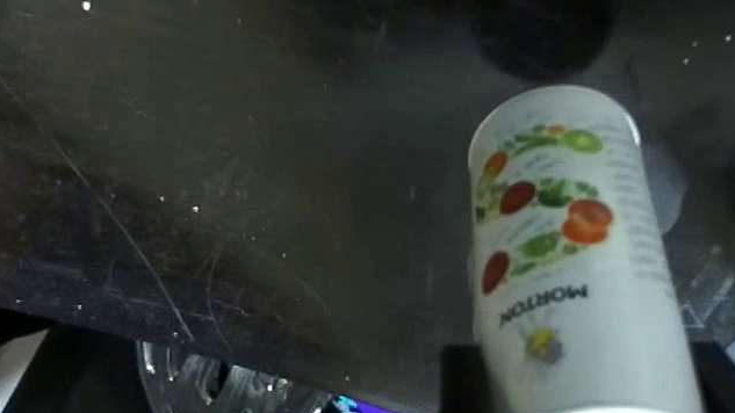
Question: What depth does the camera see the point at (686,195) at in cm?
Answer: 24.5 cm

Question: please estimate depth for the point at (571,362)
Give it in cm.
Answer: 13.9 cm

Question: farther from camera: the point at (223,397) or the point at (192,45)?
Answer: The point at (223,397)

